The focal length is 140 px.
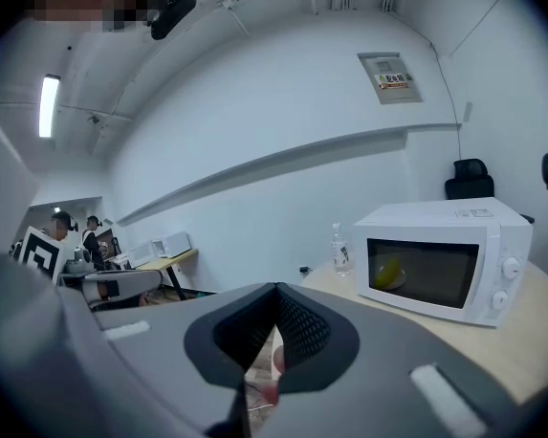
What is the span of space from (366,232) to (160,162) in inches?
86.84

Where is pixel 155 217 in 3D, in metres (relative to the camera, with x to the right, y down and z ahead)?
(-1.799, -0.008, 1.846)

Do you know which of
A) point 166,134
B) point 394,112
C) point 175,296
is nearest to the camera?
point 394,112

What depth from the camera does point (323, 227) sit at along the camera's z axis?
122.4 cm

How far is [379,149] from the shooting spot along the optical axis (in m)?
0.965

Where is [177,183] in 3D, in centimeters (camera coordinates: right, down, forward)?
(-111.1, -40.3, 145.7)

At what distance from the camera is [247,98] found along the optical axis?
1.047 meters

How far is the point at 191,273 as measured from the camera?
6.110 ft

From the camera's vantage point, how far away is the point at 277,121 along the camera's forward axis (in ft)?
3.354

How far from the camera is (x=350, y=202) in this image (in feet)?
3.675

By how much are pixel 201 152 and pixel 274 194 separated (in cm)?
85.8

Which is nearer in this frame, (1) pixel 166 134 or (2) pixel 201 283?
(1) pixel 166 134

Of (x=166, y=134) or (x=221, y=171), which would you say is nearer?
(x=221, y=171)

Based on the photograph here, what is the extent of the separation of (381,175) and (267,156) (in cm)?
97.4

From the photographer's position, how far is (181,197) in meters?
1.612

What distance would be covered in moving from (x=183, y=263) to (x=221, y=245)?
86.5 centimetres

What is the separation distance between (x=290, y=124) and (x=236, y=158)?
53.2cm

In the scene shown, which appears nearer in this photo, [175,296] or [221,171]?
[221,171]

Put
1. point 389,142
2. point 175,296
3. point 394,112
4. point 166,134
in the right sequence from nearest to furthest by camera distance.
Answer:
point 394,112 < point 389,142 < point 166,134 < point 175,296

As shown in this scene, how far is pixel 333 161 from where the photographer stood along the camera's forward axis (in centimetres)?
110.5

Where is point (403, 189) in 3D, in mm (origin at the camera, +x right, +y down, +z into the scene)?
(1101, -242, 960)

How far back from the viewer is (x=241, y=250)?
1.510 meters

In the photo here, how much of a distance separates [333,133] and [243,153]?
0.746 metres
